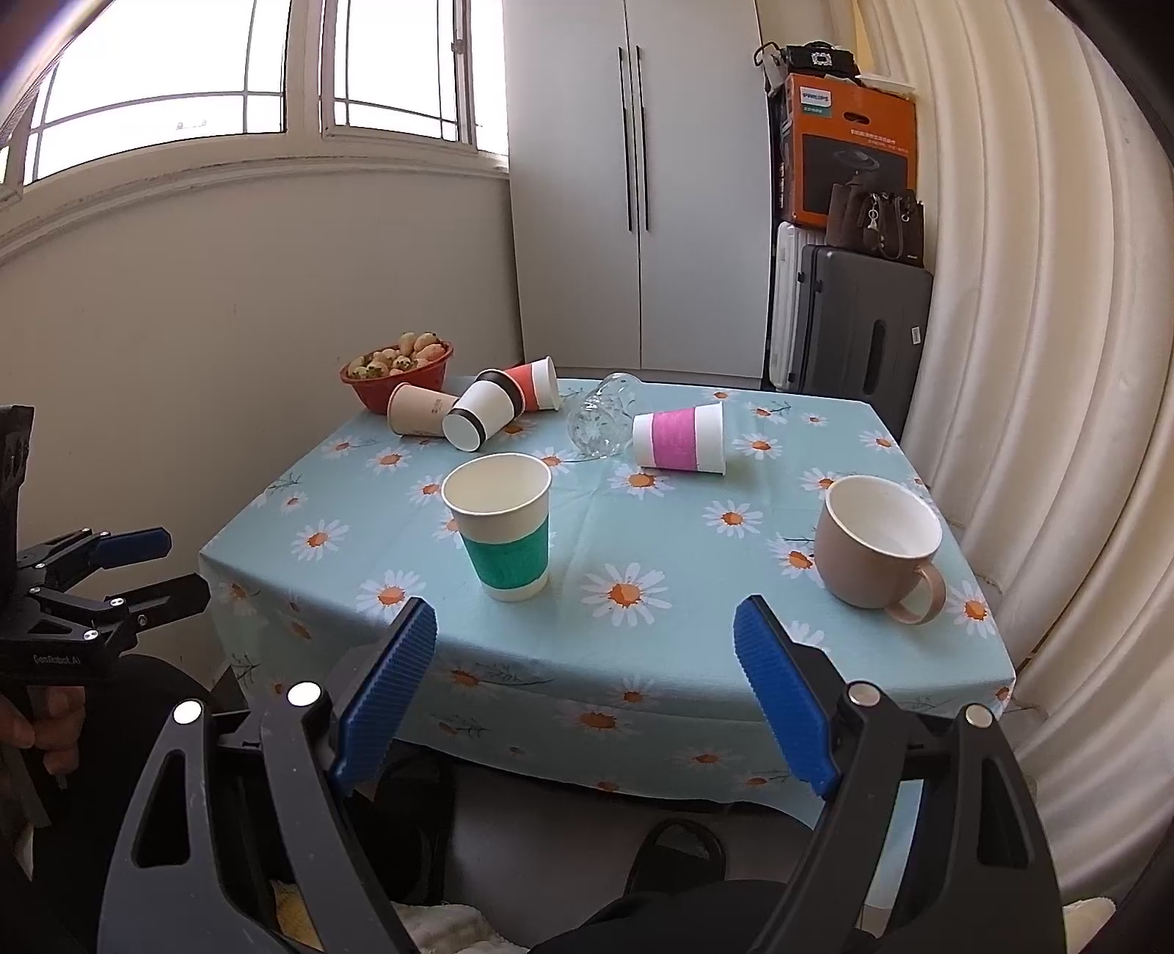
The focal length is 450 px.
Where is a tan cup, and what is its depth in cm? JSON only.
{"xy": [417, 411], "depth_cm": 53.0}
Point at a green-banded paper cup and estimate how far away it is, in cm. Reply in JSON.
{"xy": [503, 536], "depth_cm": 28.3}
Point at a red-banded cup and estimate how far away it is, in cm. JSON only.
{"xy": [535, 383], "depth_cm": 56.4}
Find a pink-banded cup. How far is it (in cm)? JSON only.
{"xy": [680, 439], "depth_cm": 42.6}
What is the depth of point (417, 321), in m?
1.175
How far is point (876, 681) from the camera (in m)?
0.234
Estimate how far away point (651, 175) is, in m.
1.350
